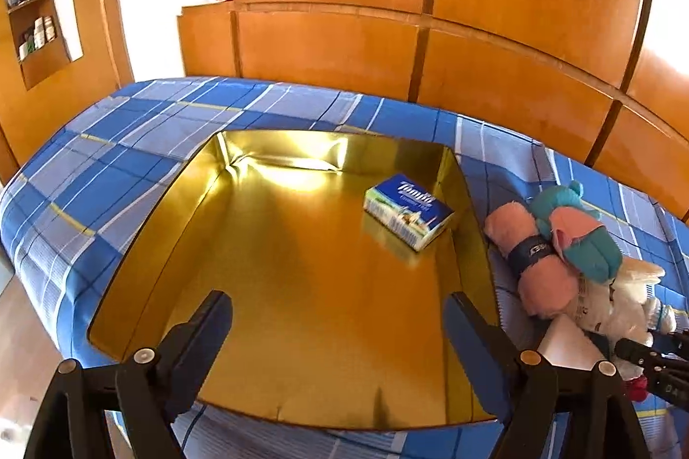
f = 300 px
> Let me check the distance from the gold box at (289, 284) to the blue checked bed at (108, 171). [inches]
Just about 13.2 in.
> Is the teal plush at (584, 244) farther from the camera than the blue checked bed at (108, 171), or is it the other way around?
The blue checked bed.
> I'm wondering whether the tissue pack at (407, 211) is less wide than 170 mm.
yes
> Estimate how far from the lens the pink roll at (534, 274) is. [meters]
Roughly 0.216 m from the viewpoint.
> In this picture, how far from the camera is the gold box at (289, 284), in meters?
Around 0.243 m.
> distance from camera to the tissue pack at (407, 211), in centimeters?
Somewhere near 26.2 cm.
